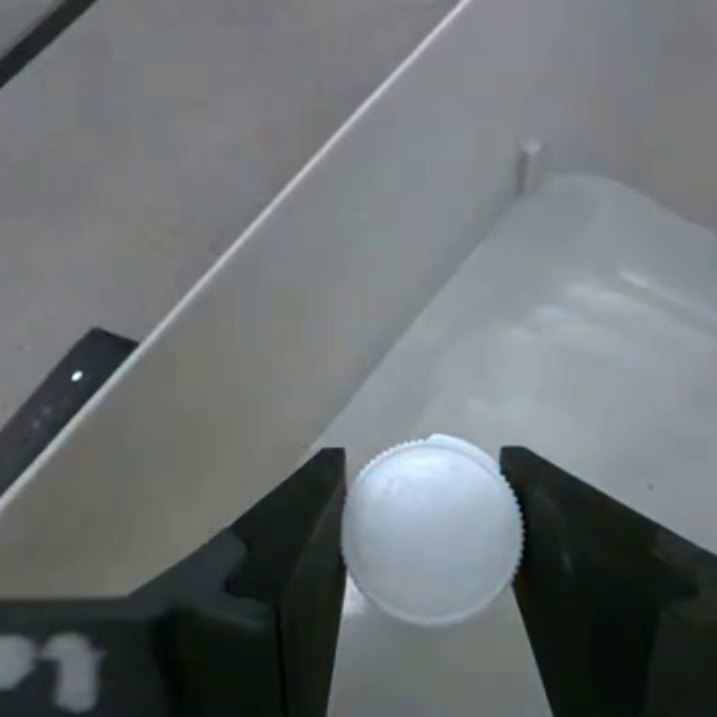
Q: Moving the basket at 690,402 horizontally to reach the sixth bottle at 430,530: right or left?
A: left
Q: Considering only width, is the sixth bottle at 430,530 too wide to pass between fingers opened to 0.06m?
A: no
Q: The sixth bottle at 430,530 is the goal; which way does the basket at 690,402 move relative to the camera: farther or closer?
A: closer
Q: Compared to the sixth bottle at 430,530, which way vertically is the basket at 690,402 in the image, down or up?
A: up
